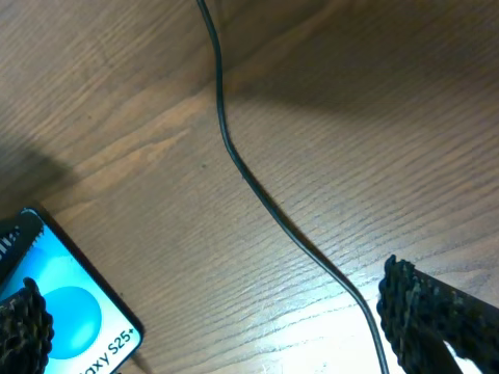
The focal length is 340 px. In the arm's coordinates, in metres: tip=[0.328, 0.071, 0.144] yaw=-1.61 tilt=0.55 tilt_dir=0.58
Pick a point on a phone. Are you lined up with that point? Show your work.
Phone: pixel (98, 328)
Going straight down, the gripper lands at: (276, 235)
Error right in the picture ~ -0.147 m
Error up in the picture ~ -0.085 m
Picture right, in the arm's axes = (cos(yaw), sin(yaw)) = (cos(-1.61), sin(-1.61)) = (-0.039, -0.999)
Picture up, in the arm's axes = (-sin(yaw), cos(yaw)) = (0.999, -0.039)
Move = error right * picture right + error up * picture up = -0.147 * (-0.039, -0.999) + (-0.085) * (0.999, -0.039) = (-0.079, 0.150) m
Goal = tip + move = (0.328, 0.071) + (-0.079, 0.150) = (0.249, 0.221) m
Length of the move = sqrt((-0.079)**2 + 0.150**2) = 0.170 m
Lined up (within 0.02 m)? 0.170 >= 0.02, so no
